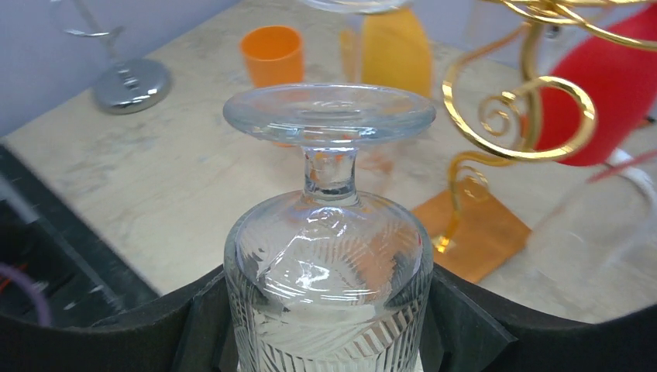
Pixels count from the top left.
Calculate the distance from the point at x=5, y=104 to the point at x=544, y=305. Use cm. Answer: around 90.7 centimetres
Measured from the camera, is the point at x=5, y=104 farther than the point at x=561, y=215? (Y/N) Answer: Y
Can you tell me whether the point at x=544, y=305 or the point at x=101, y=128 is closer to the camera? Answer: the point at x=544, y=305
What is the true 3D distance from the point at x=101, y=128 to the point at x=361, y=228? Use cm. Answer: around 65.4 centimetres
